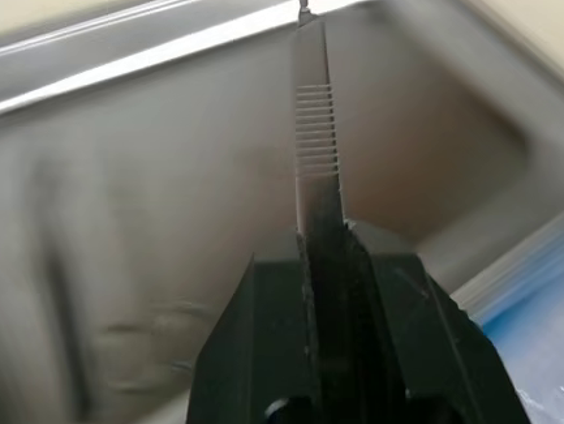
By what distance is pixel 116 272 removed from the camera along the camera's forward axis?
19.9 cm

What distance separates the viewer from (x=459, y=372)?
62 mm

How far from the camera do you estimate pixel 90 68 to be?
0.841 feet

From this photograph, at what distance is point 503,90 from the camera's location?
262 millimetres

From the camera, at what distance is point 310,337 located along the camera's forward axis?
0.213 feet

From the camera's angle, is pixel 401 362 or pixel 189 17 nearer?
pixel 401 362

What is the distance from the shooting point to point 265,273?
2.91 inches

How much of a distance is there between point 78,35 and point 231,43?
0.079 metres

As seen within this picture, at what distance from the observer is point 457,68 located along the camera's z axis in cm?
26.9

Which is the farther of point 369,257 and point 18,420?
point 18,420

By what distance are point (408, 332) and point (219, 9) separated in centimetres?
25.1

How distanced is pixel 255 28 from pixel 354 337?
0.242 m

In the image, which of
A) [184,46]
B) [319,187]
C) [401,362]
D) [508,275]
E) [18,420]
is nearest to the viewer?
[401,362]

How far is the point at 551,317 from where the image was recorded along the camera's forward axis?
0.199 meters

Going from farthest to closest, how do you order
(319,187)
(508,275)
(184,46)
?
1. (184,46)
2. (508,275)
3. (319,187)

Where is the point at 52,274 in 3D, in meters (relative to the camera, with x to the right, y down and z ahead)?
(-0.087, 0.024, 0.196)

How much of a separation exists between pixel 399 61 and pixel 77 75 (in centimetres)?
16.6

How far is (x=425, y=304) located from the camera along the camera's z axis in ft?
0.224

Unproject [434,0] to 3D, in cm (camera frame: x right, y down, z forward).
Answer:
(9.0, -12.4, 30.1)

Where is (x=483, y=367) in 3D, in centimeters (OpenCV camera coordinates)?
(2.4, 1.8, 6.3)

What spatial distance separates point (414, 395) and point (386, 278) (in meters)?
0.017

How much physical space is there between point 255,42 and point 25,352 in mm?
191

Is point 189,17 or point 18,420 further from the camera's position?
point 189,17
